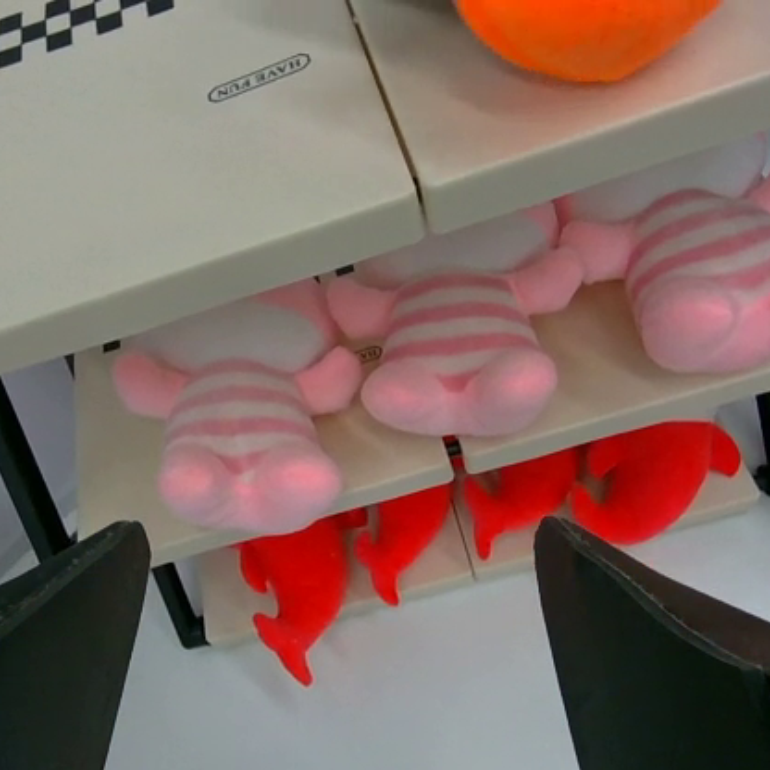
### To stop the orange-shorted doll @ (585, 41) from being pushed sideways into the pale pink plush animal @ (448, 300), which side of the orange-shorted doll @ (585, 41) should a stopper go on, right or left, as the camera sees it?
Left.

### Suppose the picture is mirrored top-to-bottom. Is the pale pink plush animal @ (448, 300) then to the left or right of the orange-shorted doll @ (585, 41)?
Left.

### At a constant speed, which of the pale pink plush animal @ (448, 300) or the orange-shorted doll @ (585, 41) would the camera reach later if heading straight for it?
The pale pink plush animal.

